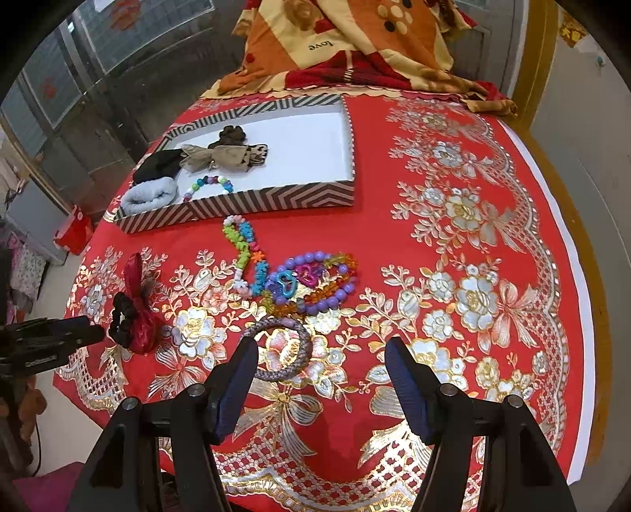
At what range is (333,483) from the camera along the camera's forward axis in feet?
0.453

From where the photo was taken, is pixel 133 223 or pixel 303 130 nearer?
pixel 133 223

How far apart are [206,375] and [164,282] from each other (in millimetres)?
117

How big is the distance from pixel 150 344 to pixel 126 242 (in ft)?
0.604

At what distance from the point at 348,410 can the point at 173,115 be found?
119.9cm

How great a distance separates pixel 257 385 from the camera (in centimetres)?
17.9

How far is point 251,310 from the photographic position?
0.682ft

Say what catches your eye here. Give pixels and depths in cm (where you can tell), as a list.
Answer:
- red box (73, 232)
- bead bracelet (209, 187)
- striped tray (276, 199): 23.2 cm
- black scrunchie (134, 315): 18.7 cm
- grey braided ring (278, 349)

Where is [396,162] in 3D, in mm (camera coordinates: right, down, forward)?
(100, -148, 272)

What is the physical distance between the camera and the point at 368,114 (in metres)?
0.335

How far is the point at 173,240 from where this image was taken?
0.255 metres

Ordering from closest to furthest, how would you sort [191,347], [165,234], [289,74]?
[191,347]
[165,234]
[289,74]

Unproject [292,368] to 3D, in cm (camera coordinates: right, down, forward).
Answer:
(-2.0, 6.9, 17.8)

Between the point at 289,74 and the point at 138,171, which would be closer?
the point at 138,171

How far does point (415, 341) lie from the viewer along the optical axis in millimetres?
181

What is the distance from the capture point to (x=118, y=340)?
7.36 inches

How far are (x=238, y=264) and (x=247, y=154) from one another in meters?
0.154

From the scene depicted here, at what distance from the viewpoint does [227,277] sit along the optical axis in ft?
0.735
